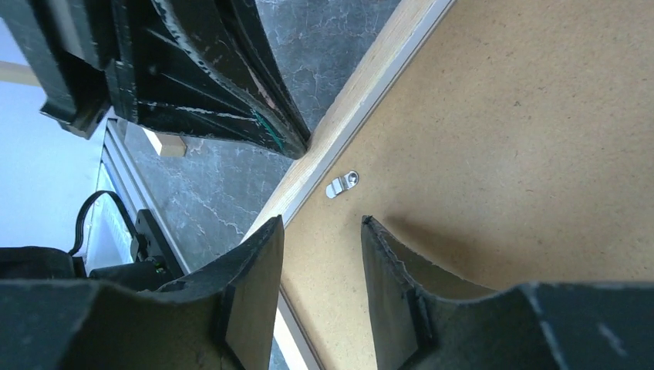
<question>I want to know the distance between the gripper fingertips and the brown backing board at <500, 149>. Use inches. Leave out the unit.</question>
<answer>3.1</answer>
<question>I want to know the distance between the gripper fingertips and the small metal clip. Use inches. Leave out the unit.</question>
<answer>1.2</answer>
